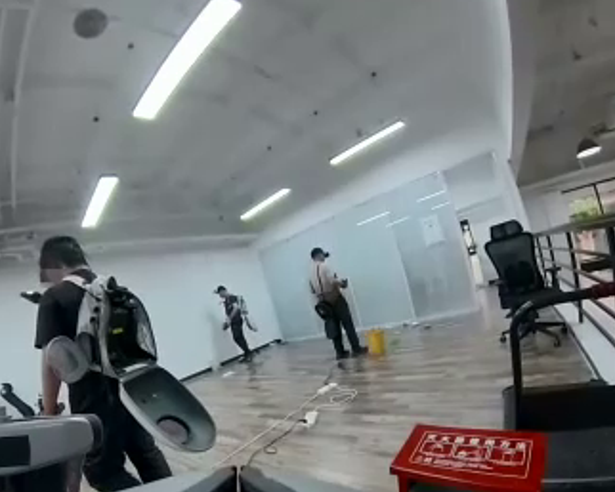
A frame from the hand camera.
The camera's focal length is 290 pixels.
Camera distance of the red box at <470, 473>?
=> I'd say 50.4 cm.
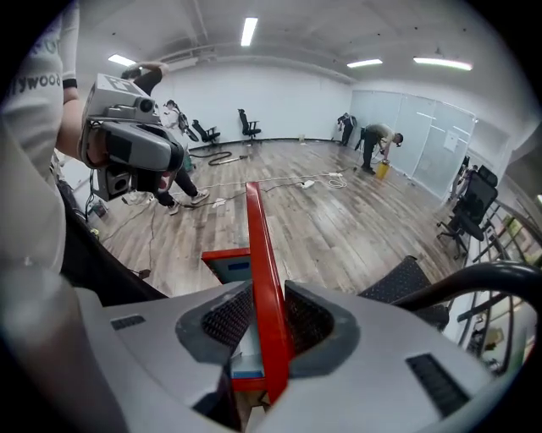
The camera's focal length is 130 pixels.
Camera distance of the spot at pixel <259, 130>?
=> I'd say 374.6 cm.
